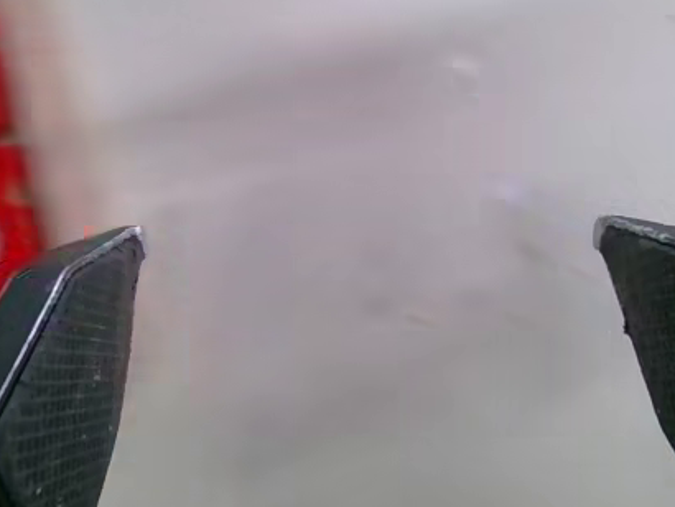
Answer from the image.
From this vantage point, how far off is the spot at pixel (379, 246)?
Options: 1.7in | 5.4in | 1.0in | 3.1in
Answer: 5.4in
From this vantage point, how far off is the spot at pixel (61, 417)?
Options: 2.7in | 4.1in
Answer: 2.7in
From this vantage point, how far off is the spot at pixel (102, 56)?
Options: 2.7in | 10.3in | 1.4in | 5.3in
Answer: 5.3in
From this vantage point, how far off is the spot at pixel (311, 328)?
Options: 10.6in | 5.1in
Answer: 5.1in
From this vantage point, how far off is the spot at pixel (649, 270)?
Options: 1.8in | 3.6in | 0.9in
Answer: 3.6in
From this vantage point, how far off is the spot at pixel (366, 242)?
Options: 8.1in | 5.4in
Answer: 5.4in
